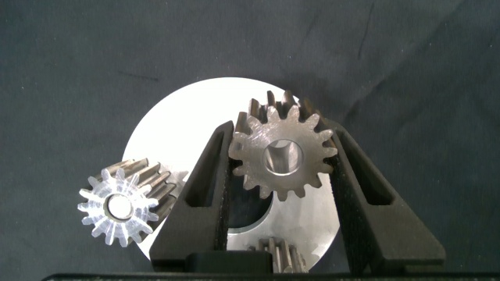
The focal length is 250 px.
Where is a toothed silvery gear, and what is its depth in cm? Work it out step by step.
Position in the image: (261, 147)
Edges: (240, 114), (321, 184)
Span in pixels = sqrt((321 - 240)**2 + (184 - 114)**2) = 107 px
Real span ~ 4.2 cm
Distance = focal length * real span / span in pixels = 250 * 4.2 / 107 = 9.8 cm
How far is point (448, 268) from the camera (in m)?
0.162
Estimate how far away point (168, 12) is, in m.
0.146
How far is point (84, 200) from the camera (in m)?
0.164
